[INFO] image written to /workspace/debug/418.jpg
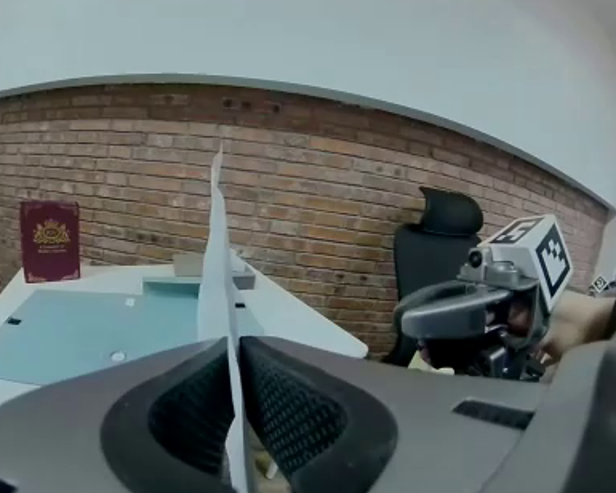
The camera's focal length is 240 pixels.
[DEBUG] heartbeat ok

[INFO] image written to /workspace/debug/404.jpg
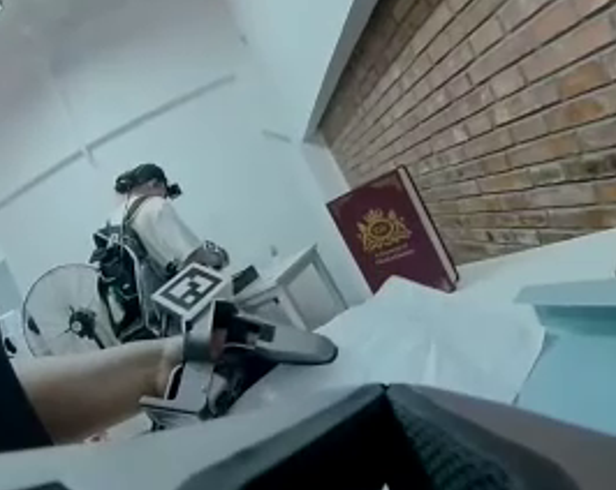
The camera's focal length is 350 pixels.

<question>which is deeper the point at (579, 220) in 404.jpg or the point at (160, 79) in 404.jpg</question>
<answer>point at (160, 79) in 404.jpg</answer>
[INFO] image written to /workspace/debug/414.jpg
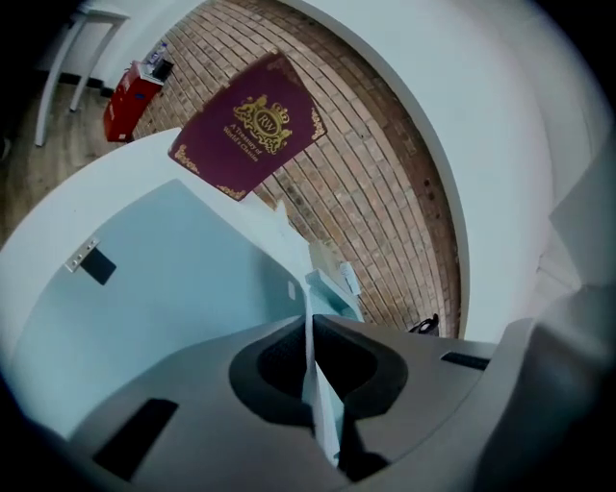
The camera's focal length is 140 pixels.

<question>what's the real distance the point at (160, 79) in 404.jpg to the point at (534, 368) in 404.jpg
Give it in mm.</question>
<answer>2824</answer>
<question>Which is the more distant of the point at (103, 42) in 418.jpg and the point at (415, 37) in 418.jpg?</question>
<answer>point at (415, 37) in 418.jpg</answer>
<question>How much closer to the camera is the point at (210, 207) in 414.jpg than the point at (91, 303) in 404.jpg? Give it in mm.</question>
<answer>2229</answer>
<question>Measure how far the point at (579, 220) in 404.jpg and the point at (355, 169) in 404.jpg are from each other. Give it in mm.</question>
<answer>1564</answer>
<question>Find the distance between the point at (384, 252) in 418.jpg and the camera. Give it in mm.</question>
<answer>1080</answer>
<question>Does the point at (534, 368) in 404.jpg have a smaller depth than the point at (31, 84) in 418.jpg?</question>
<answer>Yes</answer>
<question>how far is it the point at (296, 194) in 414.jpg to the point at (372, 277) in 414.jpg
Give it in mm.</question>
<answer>598</answer>
